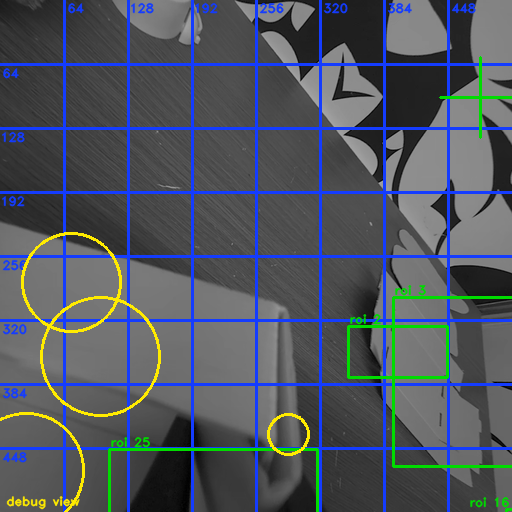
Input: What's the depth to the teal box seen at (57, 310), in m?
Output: 0.085 m.
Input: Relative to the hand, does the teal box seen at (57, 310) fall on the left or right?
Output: Left.
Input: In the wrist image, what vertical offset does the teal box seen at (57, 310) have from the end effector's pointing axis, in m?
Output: Up 0.036 m.
